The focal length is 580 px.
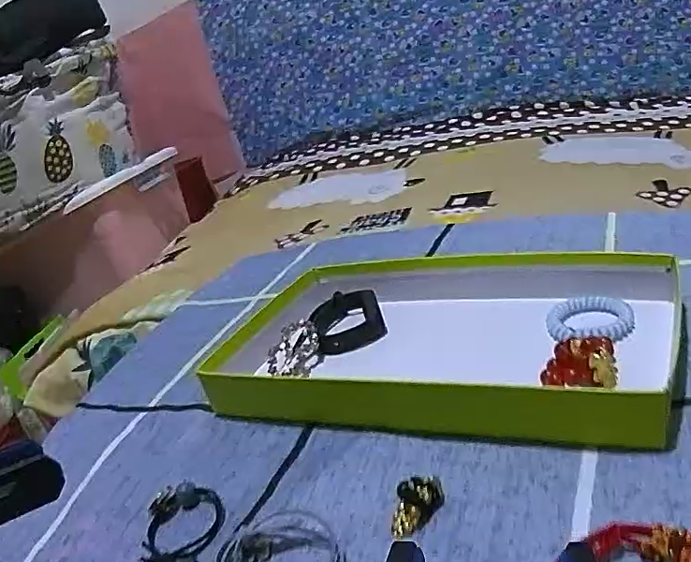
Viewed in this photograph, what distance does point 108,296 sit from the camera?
963 mm

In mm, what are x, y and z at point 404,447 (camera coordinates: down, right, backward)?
(82, 29, -278)

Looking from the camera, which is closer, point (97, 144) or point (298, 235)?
point (298, 235)

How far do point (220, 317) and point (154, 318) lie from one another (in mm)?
310

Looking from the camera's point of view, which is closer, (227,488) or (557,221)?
(227,488)

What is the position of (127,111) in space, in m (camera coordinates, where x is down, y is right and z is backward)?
(-0.445, -0.563, -1.354)

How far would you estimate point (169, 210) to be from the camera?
138.1 centimetres

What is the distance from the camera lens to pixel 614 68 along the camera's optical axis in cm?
131.2

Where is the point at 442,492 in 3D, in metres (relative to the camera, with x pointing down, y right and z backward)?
(0.092, 0.041, -0.237)

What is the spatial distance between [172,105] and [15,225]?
2.460 ft

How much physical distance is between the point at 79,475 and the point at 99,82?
1.124 meters

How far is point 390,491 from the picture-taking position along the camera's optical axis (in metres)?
0.253

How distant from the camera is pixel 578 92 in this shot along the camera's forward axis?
1.370 metres

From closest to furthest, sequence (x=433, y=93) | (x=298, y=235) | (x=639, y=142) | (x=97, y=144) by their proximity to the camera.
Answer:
(x=298, y=235), (x=639, y=142), (x=97, y=144), (x=433, y=93)

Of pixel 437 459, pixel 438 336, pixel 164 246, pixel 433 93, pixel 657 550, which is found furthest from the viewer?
pixel 433 93

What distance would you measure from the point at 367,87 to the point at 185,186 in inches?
21.82

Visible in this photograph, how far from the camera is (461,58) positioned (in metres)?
1.440

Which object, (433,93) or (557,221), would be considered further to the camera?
(433,93)

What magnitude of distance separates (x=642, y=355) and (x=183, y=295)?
667 millimetres

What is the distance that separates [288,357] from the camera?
37.3 centimetres

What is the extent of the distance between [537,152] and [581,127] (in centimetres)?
22.7

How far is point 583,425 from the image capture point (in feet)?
0.763

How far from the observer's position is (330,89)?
5.216 ft
